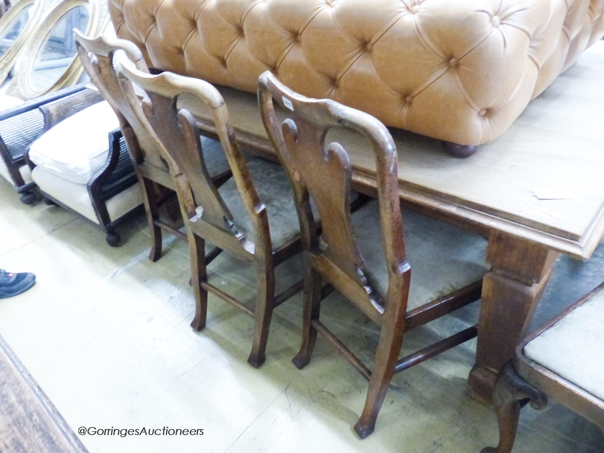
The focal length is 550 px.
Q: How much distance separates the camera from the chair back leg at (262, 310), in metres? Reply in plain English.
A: The chair back leg at (262, 310) sits 1.883 metres from the camera.
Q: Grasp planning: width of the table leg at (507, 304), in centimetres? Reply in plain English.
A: For the table leg at (507, 304), the width is 14.3 centimetres.
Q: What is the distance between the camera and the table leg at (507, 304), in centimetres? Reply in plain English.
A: In this image, the depth of the table leg at (507, 304) is roughly 150.0 centimetres.
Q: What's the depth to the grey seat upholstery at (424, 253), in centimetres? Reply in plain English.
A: The grey seat upholstery at (424, 253) lies at roughly 166.6 centimetres from the camera.
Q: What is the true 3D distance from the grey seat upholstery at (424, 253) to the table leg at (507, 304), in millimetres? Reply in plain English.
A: From the grey seat upholstery at (424, 253) to the table leg at (507, 304) it is 282 millimetres.
